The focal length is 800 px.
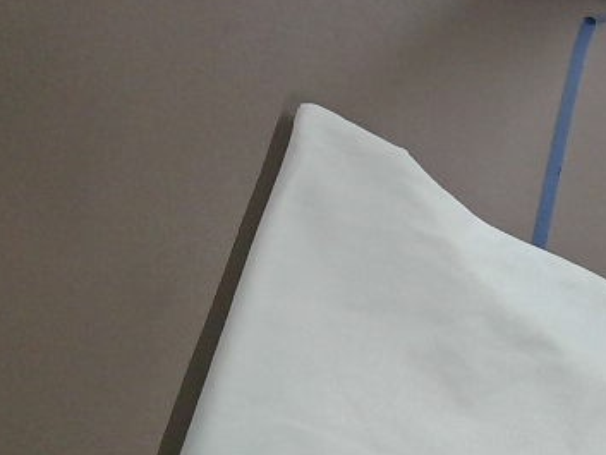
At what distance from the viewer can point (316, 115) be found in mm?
350

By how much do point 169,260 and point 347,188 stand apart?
0.09 meters

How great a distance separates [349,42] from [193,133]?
0.313 ft

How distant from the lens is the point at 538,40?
438 mm

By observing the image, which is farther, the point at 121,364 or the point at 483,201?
the point at 483,201

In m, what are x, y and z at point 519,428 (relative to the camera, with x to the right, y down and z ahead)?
(0.102, 0.095, 0.376)

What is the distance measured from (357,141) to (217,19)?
8.1 cm

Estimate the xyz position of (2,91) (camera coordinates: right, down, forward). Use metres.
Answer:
(-0.107, -0.049, 0.290)

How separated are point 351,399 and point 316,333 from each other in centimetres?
3.1

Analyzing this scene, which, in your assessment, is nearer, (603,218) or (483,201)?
(483,201)

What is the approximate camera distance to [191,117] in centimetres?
32.5

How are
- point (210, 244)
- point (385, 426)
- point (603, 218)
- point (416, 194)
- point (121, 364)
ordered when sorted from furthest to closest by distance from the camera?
point (603, 218) > point (416, 194) > point (385, 426) > point (210, 244) > point (121, 364)

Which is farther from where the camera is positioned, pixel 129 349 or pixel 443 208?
pixel 443 208

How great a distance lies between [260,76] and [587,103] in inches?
8.22

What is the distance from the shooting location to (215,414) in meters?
0.30

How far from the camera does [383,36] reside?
38.3 centimetres

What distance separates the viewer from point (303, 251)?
1.098 ft

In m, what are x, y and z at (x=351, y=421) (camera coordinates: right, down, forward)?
(0.020, 0.080, 0.331)

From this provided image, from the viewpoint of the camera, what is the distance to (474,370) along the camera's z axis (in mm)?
370

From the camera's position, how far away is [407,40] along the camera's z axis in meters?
0.39

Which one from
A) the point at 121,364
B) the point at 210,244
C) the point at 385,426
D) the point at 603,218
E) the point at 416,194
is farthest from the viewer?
the point at 603,218

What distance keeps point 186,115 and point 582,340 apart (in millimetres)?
234

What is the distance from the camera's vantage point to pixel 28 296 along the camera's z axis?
281mm
